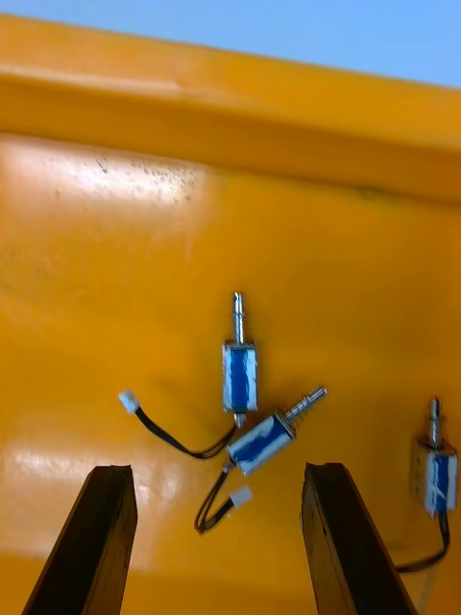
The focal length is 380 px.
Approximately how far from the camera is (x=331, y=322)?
17.7 centimetres

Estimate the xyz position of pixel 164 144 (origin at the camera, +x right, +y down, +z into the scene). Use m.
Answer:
(-0.023, -0.061, 0.151)

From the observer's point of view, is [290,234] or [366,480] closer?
[290,234]

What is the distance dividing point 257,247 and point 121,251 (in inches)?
2.45

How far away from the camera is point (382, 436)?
186 millimetres

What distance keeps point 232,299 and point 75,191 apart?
0.281 feet

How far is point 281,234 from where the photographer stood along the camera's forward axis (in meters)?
0.17

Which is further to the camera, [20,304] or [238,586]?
[238,586]

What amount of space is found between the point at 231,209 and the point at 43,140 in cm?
8.9

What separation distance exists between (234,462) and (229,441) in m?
0.01

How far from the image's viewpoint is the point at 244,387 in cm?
16.9

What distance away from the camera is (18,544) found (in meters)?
0.20

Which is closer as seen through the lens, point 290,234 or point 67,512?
point 290,234

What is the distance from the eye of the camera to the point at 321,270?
17.2 cm

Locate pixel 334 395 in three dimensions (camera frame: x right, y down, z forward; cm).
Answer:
(5.5, 4.7, 18.3)

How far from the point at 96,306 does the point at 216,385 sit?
0.225 feet

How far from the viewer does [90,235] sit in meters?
0.17

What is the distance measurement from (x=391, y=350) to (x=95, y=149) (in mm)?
164

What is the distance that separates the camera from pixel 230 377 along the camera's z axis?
0.17 meters

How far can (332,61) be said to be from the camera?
158 mm

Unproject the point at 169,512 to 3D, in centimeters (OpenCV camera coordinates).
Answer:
(-2.7, 11.3, 19.7)
